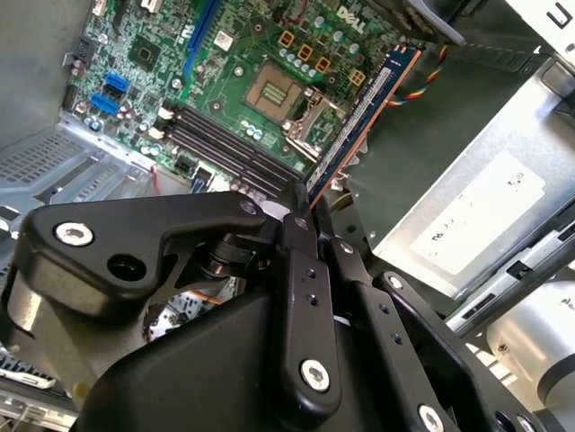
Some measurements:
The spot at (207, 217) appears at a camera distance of 9 cm.
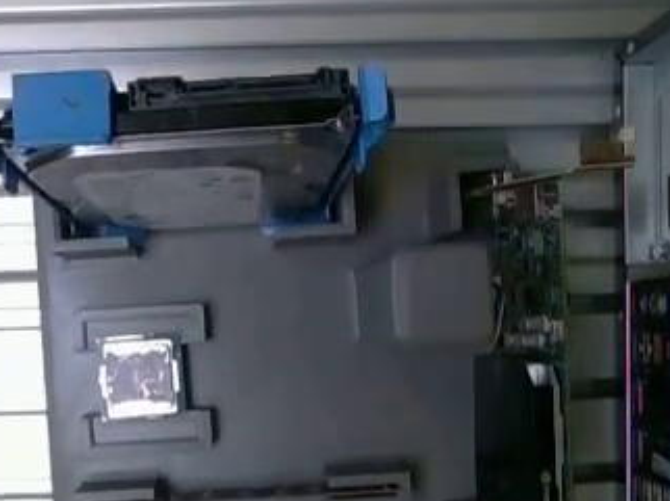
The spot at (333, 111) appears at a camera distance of 23 cm.
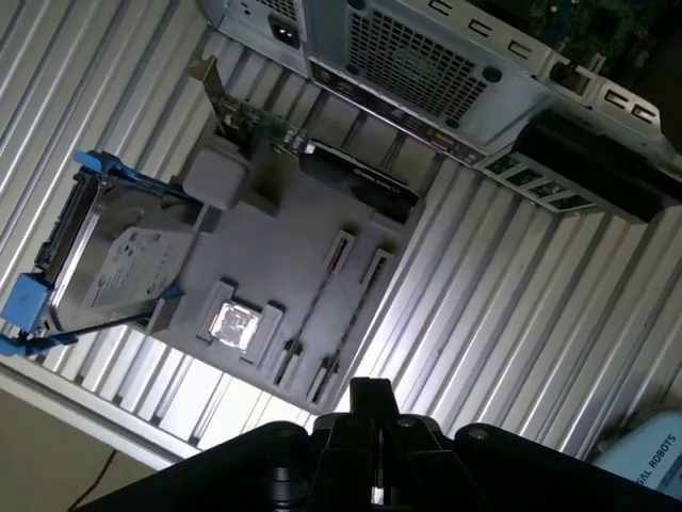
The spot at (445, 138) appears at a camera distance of 33 cm.
